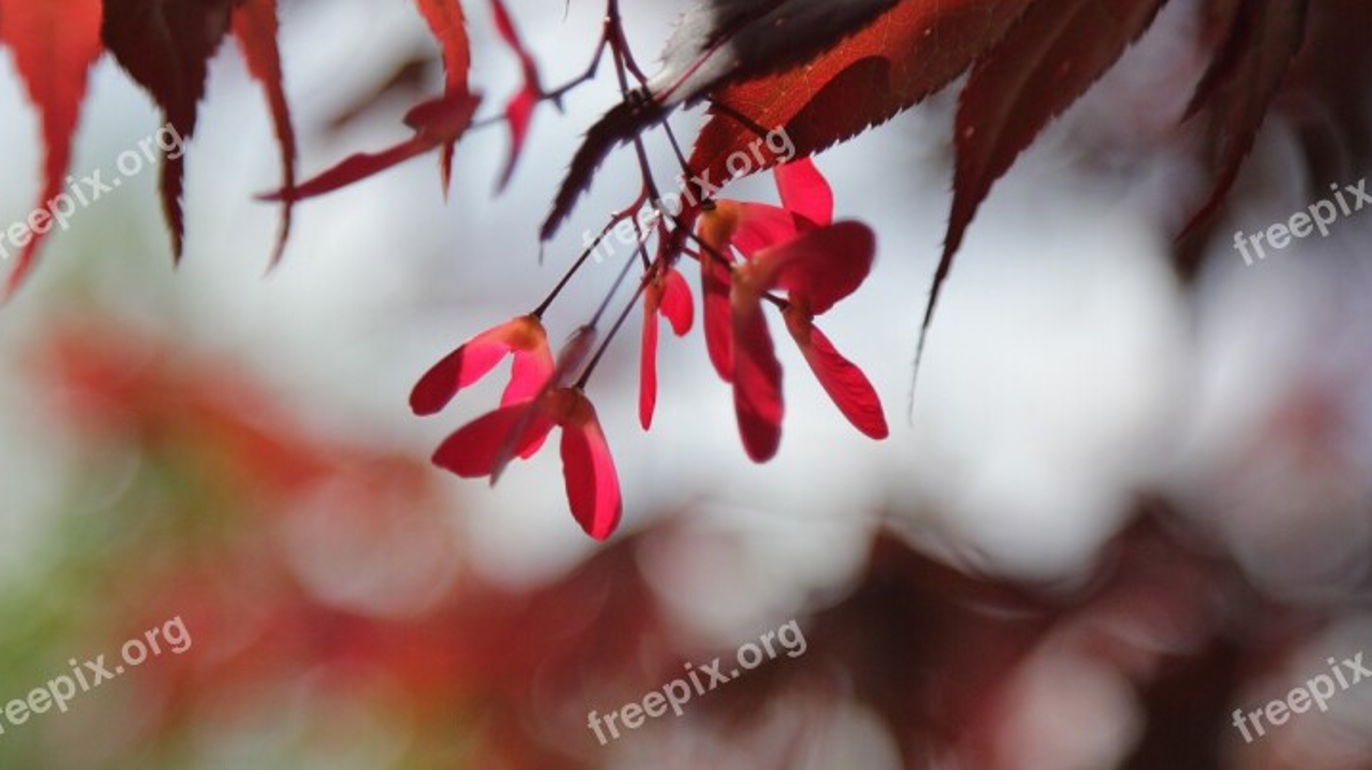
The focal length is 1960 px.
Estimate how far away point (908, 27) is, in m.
0.193
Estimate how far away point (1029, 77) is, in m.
0.183
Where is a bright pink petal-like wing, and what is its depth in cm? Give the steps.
Location: (755, 381)
Edge pixels: (748, 299), (765, 461)
Size in pixels = √((765 − 748)² + (461 − 299)²) = 163 px
Real size ≈ 1.5 cm
Distance = focal length × real size ÷ size in pixels = 1960 × 1.5 ÷ 163 = 18.0 cm
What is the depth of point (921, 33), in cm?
19.2
